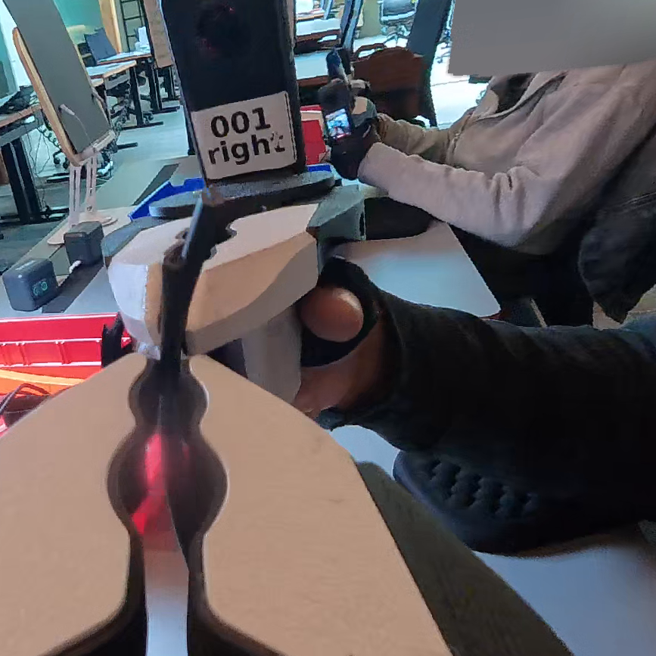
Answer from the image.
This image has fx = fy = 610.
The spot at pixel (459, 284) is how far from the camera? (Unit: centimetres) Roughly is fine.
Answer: 86 centimetres.
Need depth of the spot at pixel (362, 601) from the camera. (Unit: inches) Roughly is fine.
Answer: 3 inches.
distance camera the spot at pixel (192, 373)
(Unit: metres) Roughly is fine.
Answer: 0.11 metres.
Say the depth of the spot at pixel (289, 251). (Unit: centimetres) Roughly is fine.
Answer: 17 centimetres.
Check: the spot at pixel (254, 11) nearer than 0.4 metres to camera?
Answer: Yes.
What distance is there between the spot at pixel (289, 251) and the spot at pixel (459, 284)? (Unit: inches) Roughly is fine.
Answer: 28 inches.
